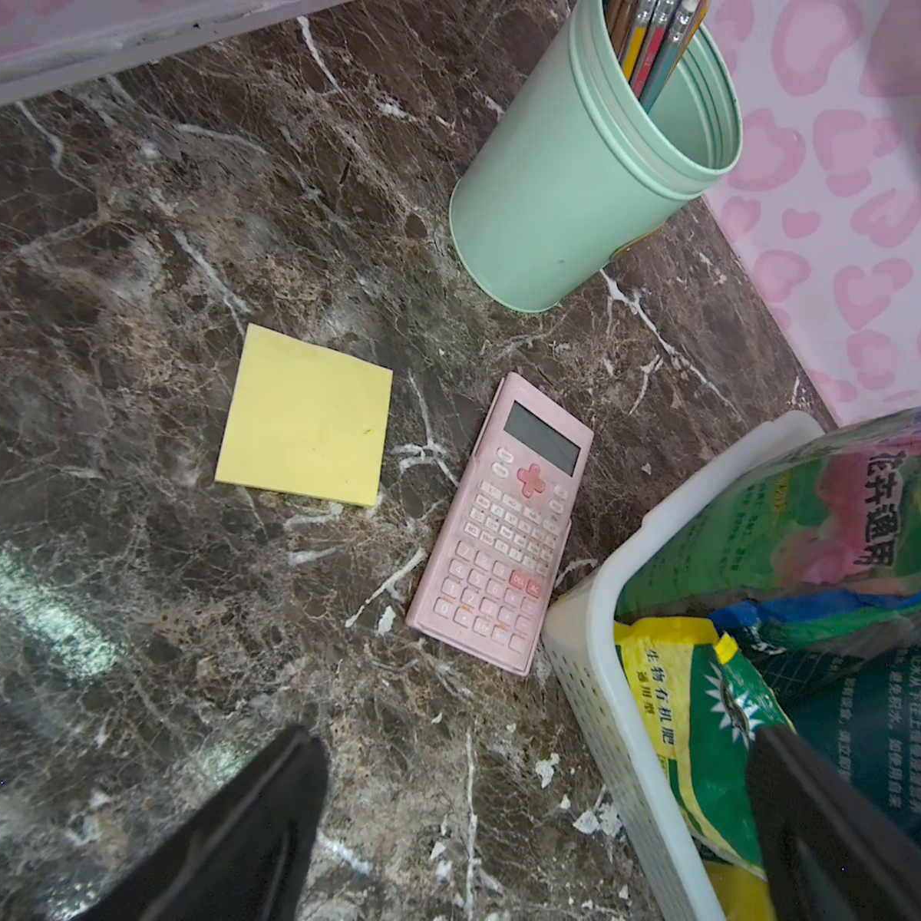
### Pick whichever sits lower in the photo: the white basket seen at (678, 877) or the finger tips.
the white basket seen at (678, 877)

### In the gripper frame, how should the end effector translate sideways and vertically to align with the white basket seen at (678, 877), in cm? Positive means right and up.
[6.3, -17.0]

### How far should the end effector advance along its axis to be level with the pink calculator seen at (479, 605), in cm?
16.4

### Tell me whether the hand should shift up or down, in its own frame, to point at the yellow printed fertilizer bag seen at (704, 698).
down

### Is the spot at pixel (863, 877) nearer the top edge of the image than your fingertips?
no

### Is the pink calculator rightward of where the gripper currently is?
no

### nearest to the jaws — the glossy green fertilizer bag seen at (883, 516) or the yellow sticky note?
glossy green fertilizer bag

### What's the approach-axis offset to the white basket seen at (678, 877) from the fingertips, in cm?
6.3

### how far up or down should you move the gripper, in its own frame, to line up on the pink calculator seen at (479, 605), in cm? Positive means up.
-11.4

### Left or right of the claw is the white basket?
right

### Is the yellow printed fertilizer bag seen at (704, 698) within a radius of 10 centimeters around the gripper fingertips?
no

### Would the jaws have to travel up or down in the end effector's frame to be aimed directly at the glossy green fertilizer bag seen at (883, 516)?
down

